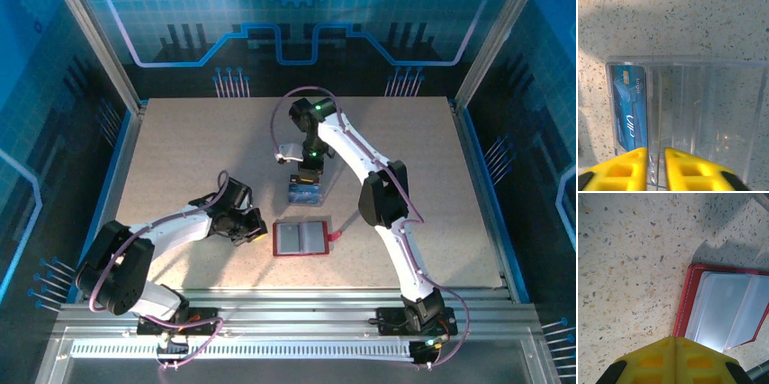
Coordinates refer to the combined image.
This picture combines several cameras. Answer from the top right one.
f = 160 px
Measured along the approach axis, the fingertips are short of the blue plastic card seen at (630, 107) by 48 millimeters.
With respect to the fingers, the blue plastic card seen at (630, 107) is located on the left.
